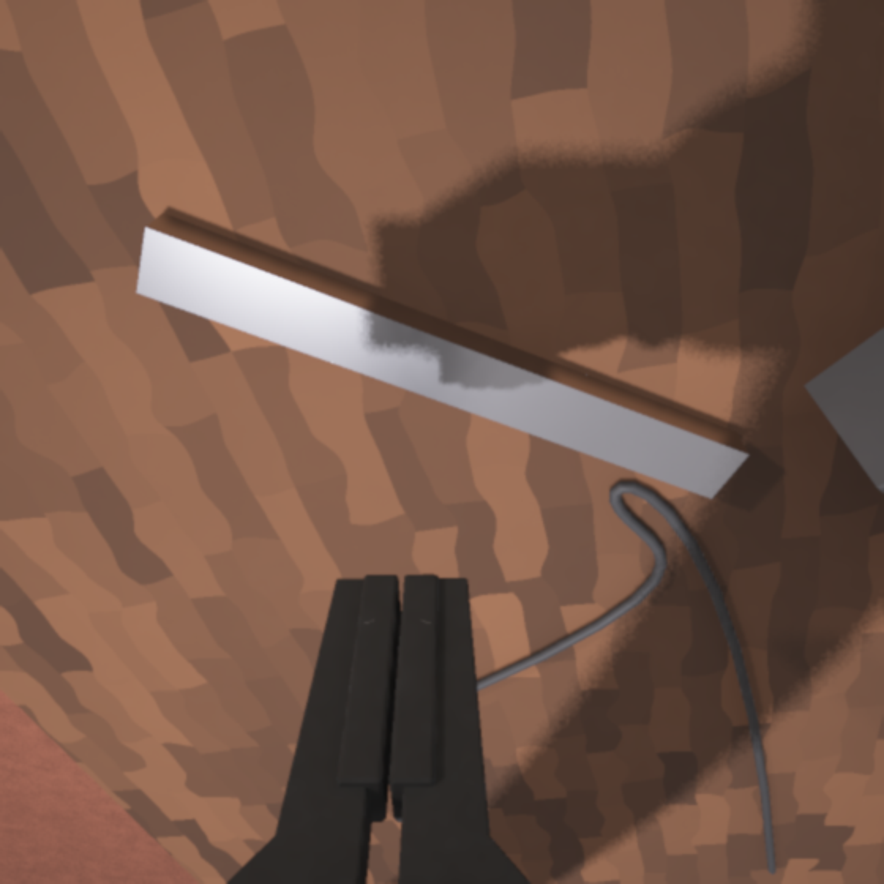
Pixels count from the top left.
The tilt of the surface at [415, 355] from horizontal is 0°.
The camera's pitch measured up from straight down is 37°.
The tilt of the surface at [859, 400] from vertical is 0°.
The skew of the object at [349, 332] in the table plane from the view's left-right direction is 22°.
